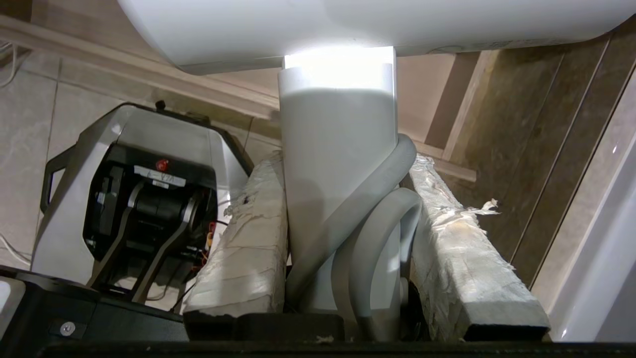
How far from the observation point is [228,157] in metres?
0.764

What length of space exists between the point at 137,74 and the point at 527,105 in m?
0.697

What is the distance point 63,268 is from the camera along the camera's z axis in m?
0.811

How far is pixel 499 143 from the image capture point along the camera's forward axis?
2.123ft

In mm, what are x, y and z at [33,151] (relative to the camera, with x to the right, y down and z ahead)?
(-876, -89, 972)

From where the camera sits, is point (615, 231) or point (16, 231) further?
point (16, 231)

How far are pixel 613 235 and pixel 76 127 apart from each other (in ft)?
4.137

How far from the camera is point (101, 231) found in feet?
2.661

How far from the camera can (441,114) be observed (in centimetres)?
67.8

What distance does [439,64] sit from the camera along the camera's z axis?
0.689 m

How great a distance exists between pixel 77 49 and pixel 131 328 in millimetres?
483

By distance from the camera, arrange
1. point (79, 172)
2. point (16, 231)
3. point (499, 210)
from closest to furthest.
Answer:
point (499, 210) < point (79, 172) < point (16, 231)

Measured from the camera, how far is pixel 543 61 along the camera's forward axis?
0.579 metres

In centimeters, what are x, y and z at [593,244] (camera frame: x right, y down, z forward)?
(39.3, 9.1, 45.2)

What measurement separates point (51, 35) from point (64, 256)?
0.546 m

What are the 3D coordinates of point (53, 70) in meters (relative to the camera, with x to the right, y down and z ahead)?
(-0.726, -0.301, 0.867)

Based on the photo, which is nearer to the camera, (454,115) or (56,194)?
(454,115)

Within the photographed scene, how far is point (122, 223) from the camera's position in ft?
2.666

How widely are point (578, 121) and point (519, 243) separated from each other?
8.20 inches

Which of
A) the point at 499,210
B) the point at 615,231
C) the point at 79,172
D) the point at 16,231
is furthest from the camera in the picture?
the point at 16,231

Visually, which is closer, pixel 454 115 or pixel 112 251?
pixel 454 115

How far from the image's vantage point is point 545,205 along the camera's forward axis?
1.629ft

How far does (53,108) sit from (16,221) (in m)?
0.410
